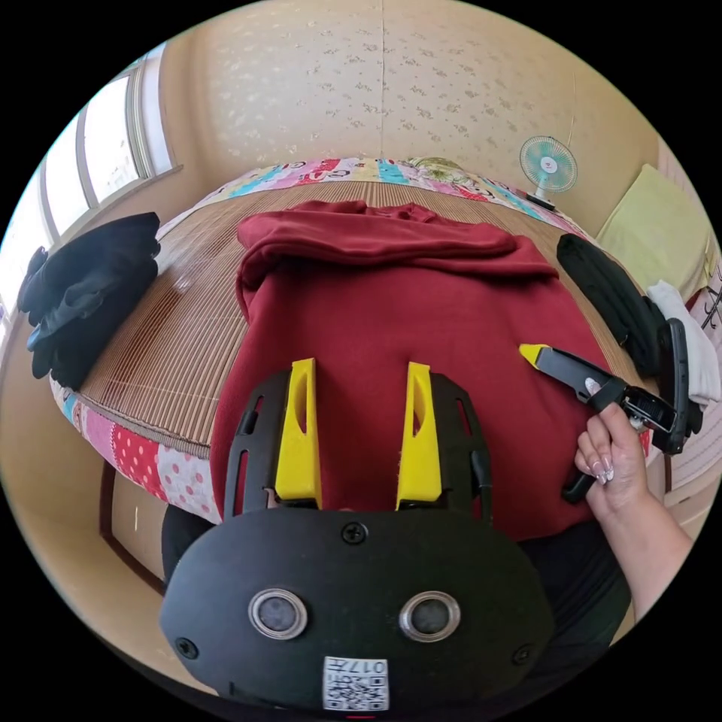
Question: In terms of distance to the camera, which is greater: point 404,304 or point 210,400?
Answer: Point 404,304, it's more distant.

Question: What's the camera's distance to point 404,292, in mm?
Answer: Estimated at 201 mm.

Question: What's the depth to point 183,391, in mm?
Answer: Estimated at 149 mm.

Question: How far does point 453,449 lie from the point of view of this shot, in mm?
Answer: I'd say 75 mm.

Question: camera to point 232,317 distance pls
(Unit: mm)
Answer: Depth: 198 mm.

